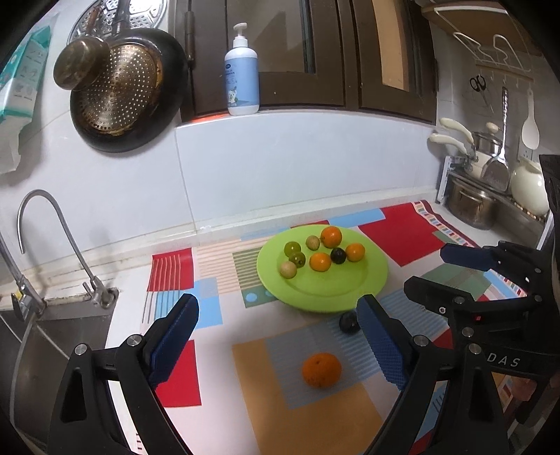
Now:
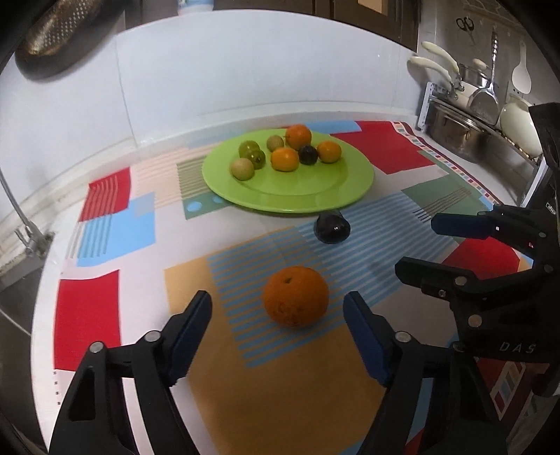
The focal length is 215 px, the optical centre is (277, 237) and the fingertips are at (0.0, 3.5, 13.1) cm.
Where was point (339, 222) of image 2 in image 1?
[356, 320]
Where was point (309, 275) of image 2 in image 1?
[332, 360]
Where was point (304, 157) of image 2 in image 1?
[335, 258]
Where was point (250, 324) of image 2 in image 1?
[292, 384]
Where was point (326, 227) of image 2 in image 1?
[346, 324]
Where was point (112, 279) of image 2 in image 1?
[188, 347]
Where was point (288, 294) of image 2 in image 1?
[317, 370]
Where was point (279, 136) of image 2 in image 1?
[316, 236]
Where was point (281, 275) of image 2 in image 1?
[314, 358]
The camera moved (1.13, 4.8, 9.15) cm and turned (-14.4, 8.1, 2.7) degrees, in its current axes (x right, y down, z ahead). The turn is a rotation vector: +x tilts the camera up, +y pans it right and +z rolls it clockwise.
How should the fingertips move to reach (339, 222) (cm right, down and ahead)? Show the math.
In image 1: (356, 320)
Lens distortion: too large to triangulate
Estimated depth ≈ 17.7 cm
Right of the camera = (x - centre x) * depth / focal length = (339 - 277) * 17.7 / 215 = 5.1 cm
Down from the camera = (y - centre y) * depth / focal length = (222 - 237) * 17.7 / 215 = -1.2 cm
From the fingertips = (right, down, depth) - fingertips = (5.1, -1.2, 17.7) - (0.0, 3.5, 13.1) = (5.1, -4.7, 4.6) cm
Between the fingers? no
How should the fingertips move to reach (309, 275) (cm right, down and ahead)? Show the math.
In image 1: (332, 360)
Lens distortion: too large to triangulate
Estimated depth ≈ 13.2 cm
Right of the camera = (x - centre x) * depth / focal length = (309 - 277) * 13.2 / 215 = 2.0 cm
Down from the camera = (y - centre y) * depth / focal length = (275 - 237) * 13.2 / 215 = 2.3 cm
From the fingertips = (right, down, depth) - fingertips = (2.0, 2.3, 13.2) - (0.0, 3.5, 13.1) = (2.0, -1.2, 0.1) cm
Between the fingers? maybe
